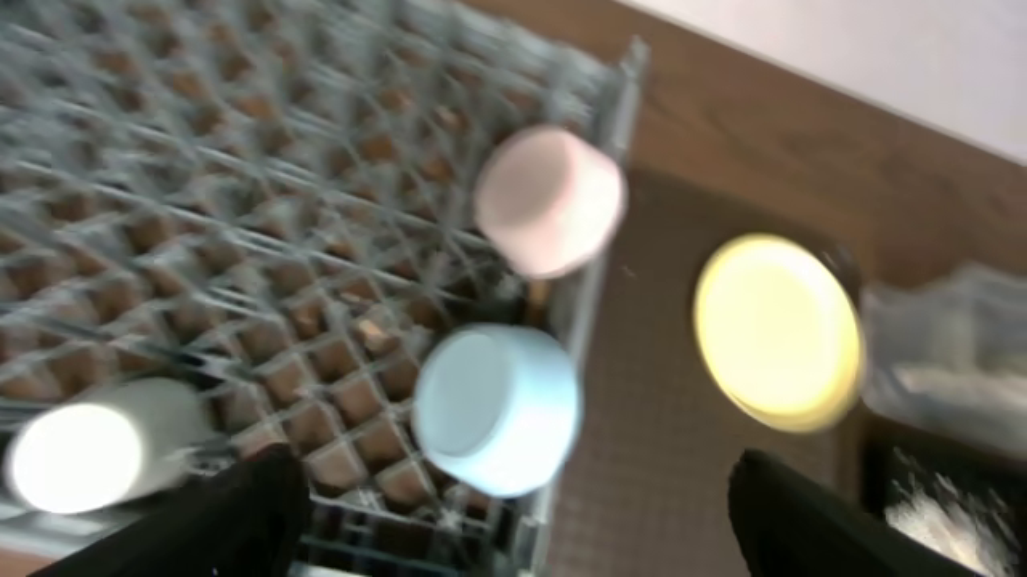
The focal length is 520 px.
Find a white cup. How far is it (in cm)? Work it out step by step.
Location: (89, 454)
Endpoints: (91, 391), (124, 500)
Size in pixels = √((124 - 91)² + (500 - 391)²) = 114 px
Actual size ≈ 6.2 cm
Distance = focal length × actual size / size in pixels = 520 × 6.2 / 114 = 28.3 cm
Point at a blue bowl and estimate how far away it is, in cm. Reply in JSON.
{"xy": [499, 407], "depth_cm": 31.4}
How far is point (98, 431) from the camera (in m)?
0.275
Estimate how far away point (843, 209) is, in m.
0.587
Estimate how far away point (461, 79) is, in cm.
49.1
